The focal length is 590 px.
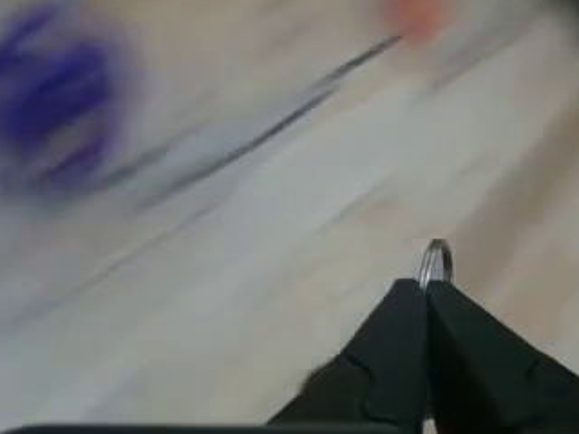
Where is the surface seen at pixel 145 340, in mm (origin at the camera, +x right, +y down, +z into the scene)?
(-50, 44, 219)

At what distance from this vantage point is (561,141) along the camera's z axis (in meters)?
0.400

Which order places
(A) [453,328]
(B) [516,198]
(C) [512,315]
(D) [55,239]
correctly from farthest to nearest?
(B) [516,198] → (C) [512,315] → (D) [55,239] → (A) [453,328]

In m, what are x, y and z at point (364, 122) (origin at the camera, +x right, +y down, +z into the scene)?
(0.042, -0.052, 0.321)

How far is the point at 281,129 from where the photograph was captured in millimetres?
293

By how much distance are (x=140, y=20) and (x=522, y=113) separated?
25.8cm

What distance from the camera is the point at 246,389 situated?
225mm

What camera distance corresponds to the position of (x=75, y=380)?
8.02 inches

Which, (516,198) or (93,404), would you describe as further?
(516,198)

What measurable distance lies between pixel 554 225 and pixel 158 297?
0.250m

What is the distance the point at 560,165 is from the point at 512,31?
127 millimetres

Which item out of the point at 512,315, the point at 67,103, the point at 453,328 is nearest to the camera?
the point at 453,328

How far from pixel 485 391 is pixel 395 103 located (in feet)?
0.950

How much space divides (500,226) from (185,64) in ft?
0.633

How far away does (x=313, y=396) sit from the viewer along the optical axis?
65 millimetres

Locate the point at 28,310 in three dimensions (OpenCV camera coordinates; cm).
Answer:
(-8.6, 3.1, 20.8)

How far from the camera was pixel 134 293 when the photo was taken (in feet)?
0.739

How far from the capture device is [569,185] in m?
0.380

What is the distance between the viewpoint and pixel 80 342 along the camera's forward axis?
0.688 feet

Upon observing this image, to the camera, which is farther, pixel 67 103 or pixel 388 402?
pixel 67 103

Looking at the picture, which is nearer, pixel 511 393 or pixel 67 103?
pixel 511 393

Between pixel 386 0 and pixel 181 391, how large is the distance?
0.286 metres

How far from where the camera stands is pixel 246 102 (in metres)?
0.291
